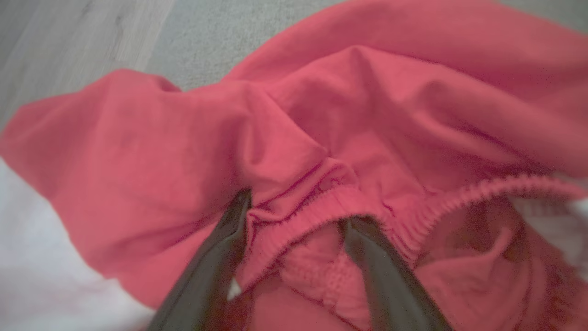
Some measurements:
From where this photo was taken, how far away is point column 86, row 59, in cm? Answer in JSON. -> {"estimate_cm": 63.7}
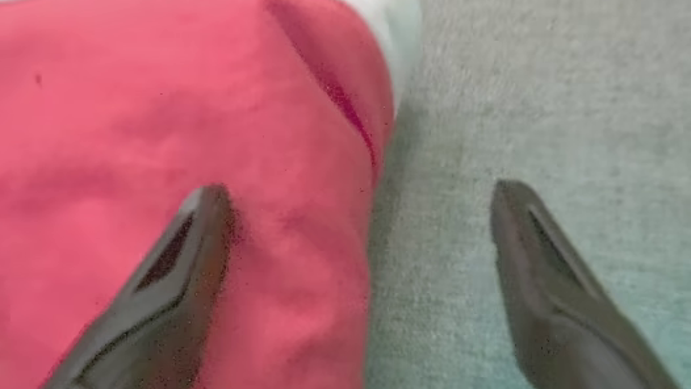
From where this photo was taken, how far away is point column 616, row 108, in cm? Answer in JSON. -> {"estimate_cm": 15.0}
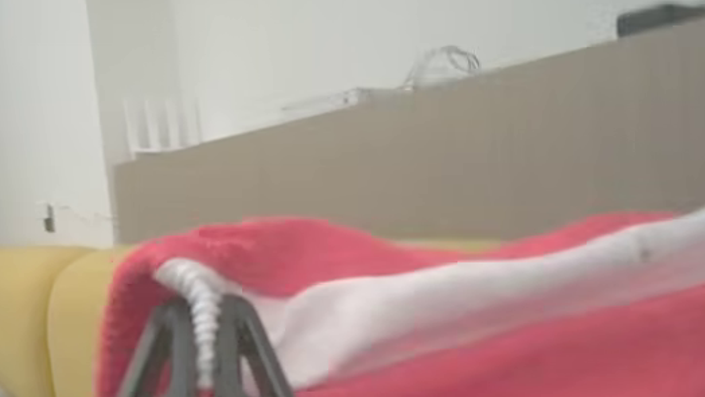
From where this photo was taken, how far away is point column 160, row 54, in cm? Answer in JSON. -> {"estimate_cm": 191.7}
